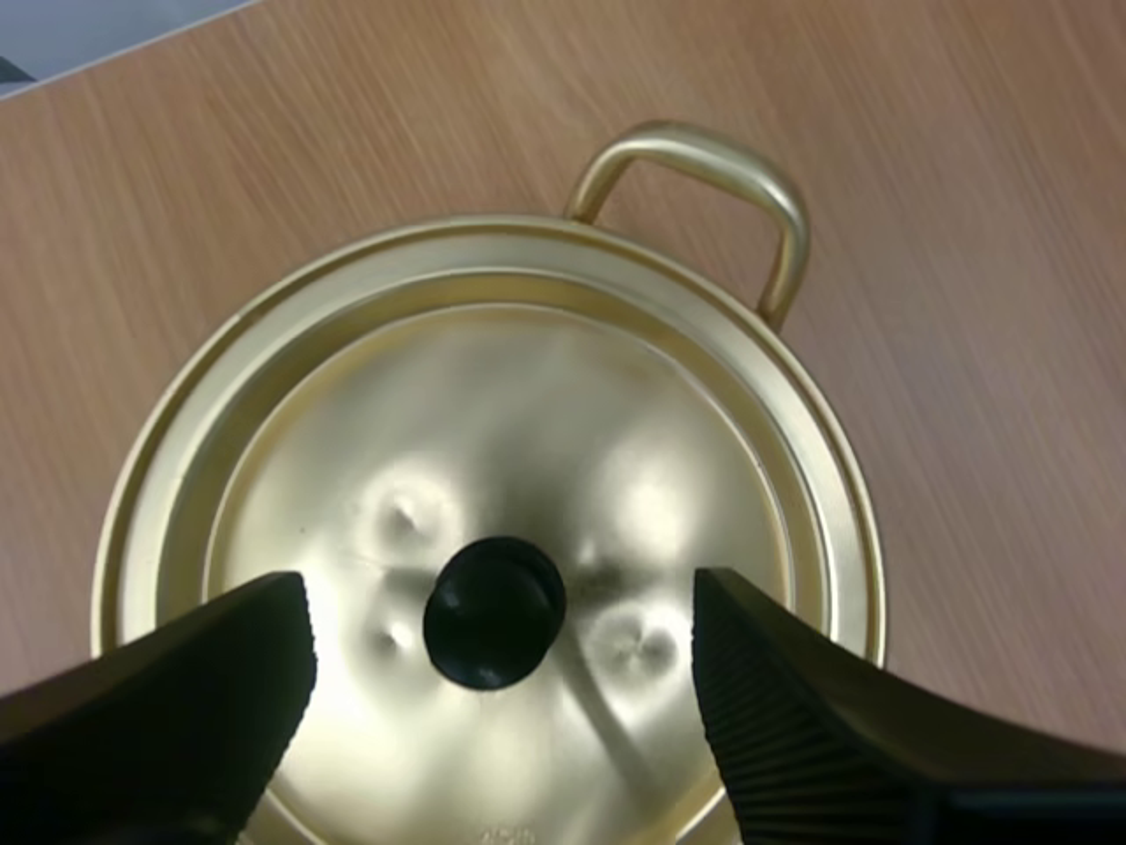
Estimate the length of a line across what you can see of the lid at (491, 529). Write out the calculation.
Physical size ~ 16.9 cm
Edges: (94, 620), (849, 448)
Apparent size = sqrt((849 - 94)**2 + (620 - 448)**2) = 774 px
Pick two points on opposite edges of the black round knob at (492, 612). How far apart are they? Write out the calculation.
Physical size ~ 2.4 cm
Edges: (436, 584), (551, 642)
Apparent size = sqrt((551 - 436)**2 + (642 - 584)**2) = 129 px
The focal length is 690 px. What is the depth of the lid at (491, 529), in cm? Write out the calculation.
Distance from the camera = focal length * physical size / apparent size = 690 * 16.9 / 774 = 15.1 cm
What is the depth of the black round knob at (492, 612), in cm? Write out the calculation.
Distance from the camera = focal length * physical size / apparent size = 690 * 2.4 / 129 = 12.8 cm
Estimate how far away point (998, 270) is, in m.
0.23
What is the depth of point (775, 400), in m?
0.15
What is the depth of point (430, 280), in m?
0.16
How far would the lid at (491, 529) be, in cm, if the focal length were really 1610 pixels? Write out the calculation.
Distance from the camera = focal length * physical size / apparent size = 1610 * 16.9 / 774 = 35.2 cm
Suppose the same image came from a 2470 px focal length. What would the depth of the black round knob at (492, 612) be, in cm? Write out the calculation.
Distance from the camera = focal length * physical size / apparent size = 2470 * 2.4 / 129 = 46.0 cm
